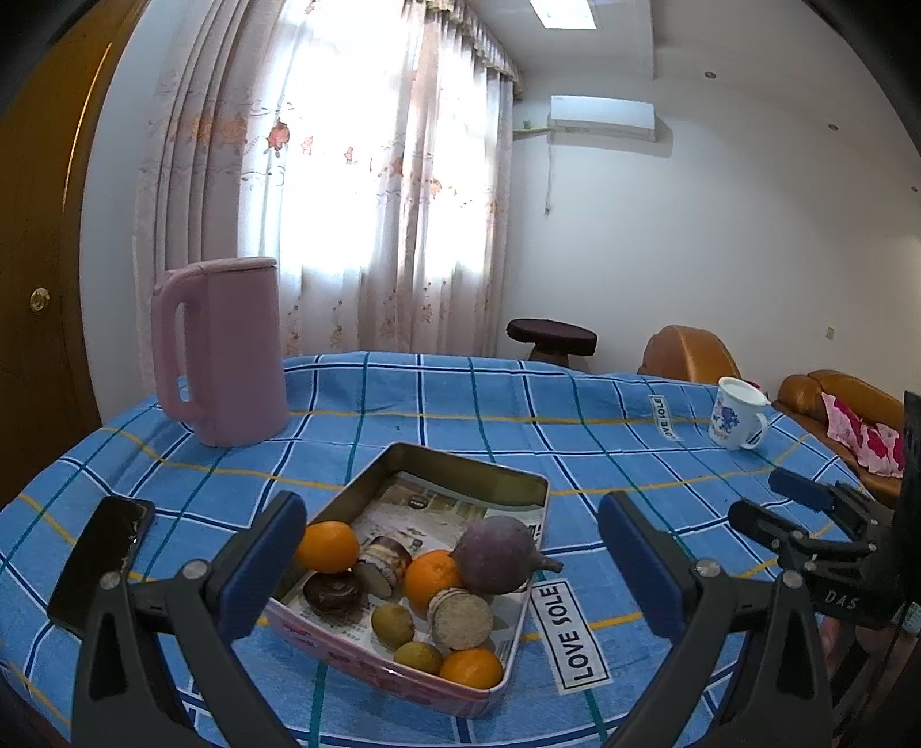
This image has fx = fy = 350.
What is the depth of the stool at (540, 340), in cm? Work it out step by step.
True span ≈ 57.8 cm
Endpoints: (506, 334), (595, 350)
Apparent span = √((595 - 506)² + (350 - 334)²) = 90 px
Depth = focal length · true span / apparent span = 350 · 57.8 / 90 = 224.8 cm
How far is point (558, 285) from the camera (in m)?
2.47
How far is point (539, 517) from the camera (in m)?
0.28
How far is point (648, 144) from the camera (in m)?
1.79
